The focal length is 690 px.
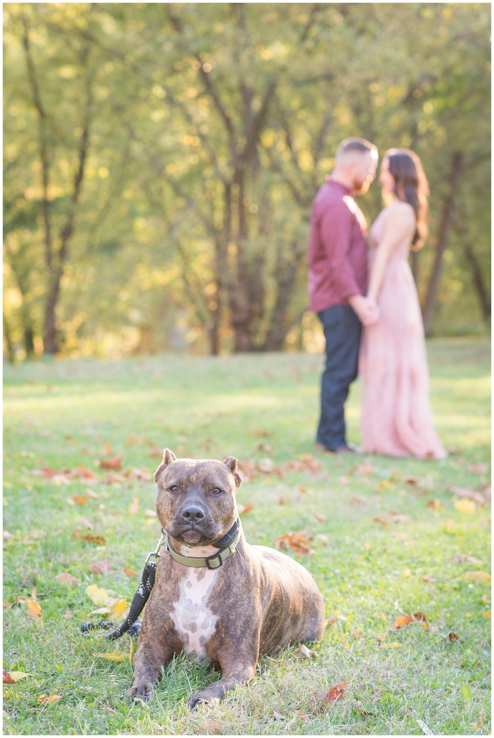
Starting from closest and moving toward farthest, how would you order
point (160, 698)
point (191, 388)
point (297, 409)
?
point (160, 698), point (297, 409), point (191, 388)

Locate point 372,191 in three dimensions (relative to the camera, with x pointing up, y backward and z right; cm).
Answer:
(592, -2314, 419)

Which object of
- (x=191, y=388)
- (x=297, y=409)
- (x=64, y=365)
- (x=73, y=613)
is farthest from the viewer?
(x=64, y=365)

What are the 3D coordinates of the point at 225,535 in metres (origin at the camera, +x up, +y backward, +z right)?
(-0.63, -2.61, -0.08)

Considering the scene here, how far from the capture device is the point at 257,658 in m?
2.68

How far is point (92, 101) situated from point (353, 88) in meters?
8.19

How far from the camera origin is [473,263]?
28.5m

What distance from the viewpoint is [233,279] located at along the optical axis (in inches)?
838

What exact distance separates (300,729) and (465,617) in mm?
1546

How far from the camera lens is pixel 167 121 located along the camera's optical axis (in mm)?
22406

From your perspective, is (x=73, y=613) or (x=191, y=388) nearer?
(x=73, y=613)

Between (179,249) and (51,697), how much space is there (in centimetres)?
2396

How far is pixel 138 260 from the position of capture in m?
23.0

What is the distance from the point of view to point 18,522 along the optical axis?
4445 millimetres

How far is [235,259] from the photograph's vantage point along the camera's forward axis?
870 inches

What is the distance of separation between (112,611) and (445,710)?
155 centimetres

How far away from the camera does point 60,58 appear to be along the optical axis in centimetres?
2086

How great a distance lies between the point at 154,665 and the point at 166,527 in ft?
1.82

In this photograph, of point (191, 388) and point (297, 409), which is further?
point (191, 388)

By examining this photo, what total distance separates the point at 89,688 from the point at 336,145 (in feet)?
68.6

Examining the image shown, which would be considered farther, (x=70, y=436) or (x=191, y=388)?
(x=191, y=388)

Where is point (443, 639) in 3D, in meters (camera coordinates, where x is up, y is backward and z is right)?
(-1.33, -3.41, 0.96)

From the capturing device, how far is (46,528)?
4.34 m
